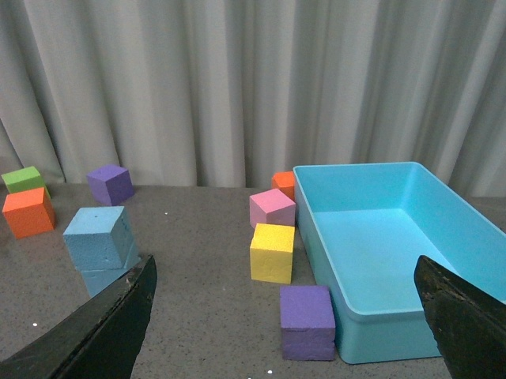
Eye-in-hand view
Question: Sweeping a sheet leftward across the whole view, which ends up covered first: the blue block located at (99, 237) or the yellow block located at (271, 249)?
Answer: The yellow block

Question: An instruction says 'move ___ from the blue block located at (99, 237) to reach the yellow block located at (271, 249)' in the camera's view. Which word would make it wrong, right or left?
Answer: Left

